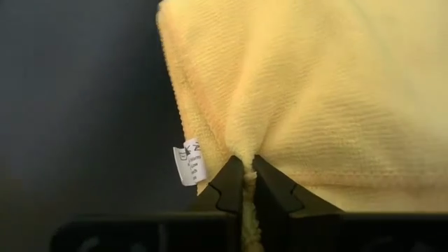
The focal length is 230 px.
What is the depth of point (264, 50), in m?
0.109
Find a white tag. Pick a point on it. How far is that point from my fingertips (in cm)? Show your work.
Where the fingertips would meet: pixel (246, 167), depth ≈ 11.0 cm
White tag: pixel (189, 159), depth ≈ 10.6 cm
Forward = object depth - fingertip depth = 10.6 - 11.0 = -0.4 cm
Right of the fingertips ≈ -2.7 cm
Down from the fingertips ≈ -0.4 cm
Total distance = √(forward² + right² + down²) = √((-0.4)² + (-2.7)² + (-0.4)²) = 2.8 cm
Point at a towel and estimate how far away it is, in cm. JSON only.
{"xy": [310, 77], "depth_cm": 10.7}
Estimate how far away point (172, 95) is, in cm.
11.8
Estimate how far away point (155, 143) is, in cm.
11.3
